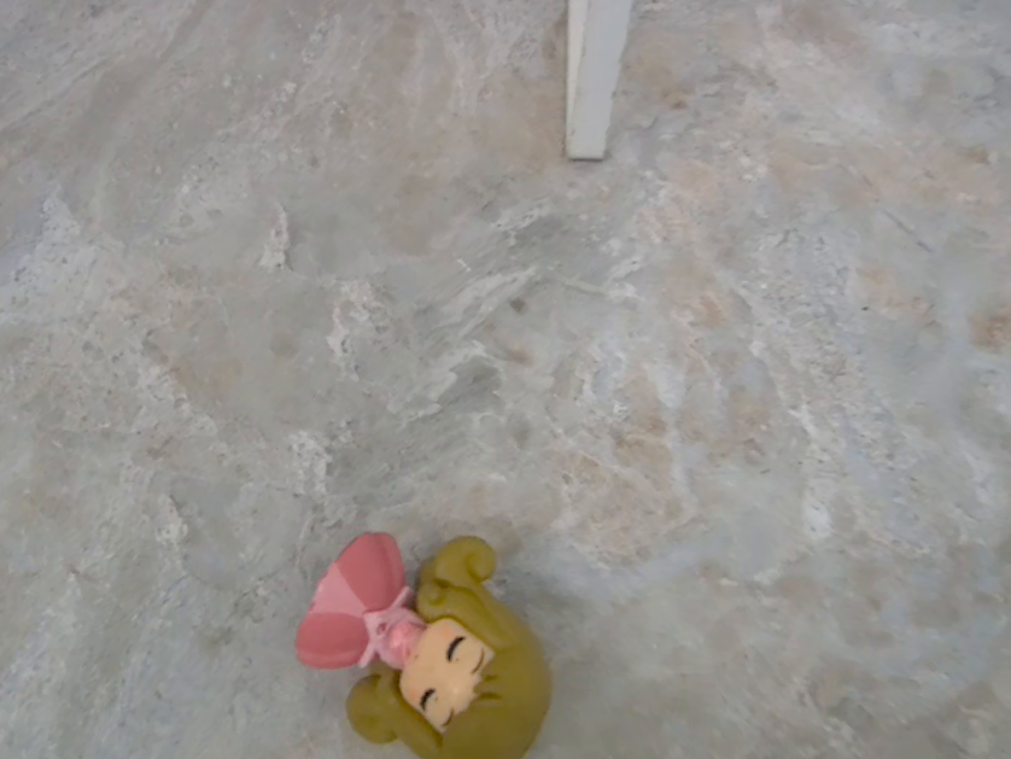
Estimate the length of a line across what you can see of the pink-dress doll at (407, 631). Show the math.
True size ≈ 5.4 cm
Edges: (315, 592), (551, 694)
Size in pixels = √((551 − 315)² + (694 − 592)²) = 257 px
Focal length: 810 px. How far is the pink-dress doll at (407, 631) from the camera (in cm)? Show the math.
Distance = focal length × true size / size in pixels = 810 × 5.4 / 257 = 17.0 cm
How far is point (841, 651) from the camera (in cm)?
19.6
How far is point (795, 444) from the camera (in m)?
0.219
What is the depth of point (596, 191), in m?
0.260
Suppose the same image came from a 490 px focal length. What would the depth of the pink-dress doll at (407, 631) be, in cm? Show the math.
Distance = focal length × true size / size in pixels = 490 × 5.4 / 257 = 10.3 cm
